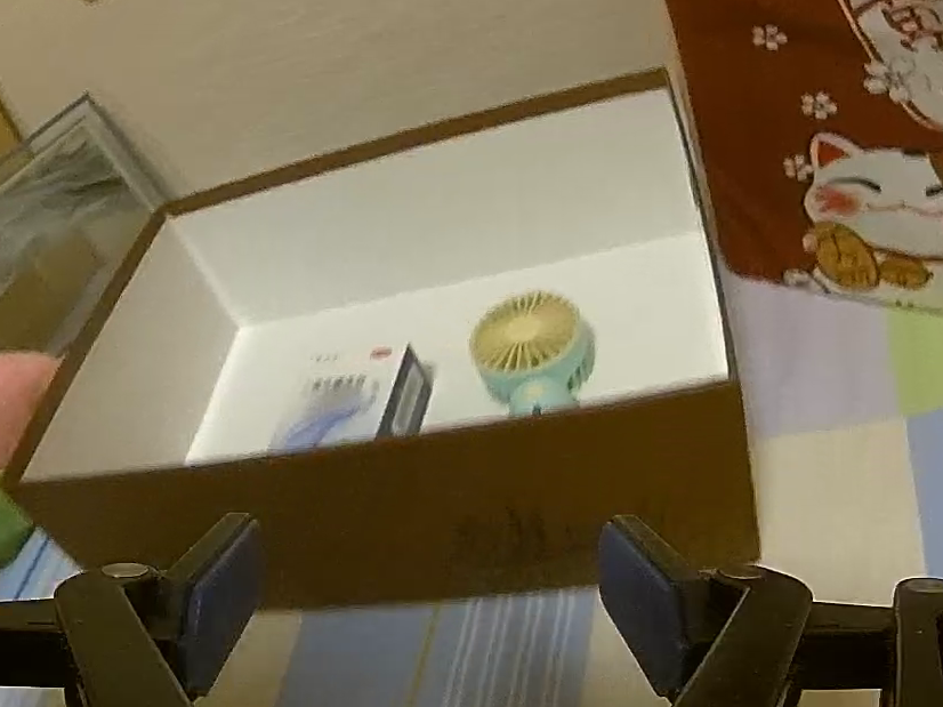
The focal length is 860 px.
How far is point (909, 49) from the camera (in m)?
0.32
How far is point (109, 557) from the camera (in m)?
0.41
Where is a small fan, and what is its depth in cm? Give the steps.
Position in the image: (531, 344)
Opposite edges: (482, 379), (590, 329)
Size in the image = √((590 - 482)² + (379 - 329)²) = 119 px
Actual size ≈ 6.5 cm
Distance from the camera = focal length · actual size / size in the image = 860 · 6.5 / 119 = 47.0 cm
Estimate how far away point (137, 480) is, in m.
0.35
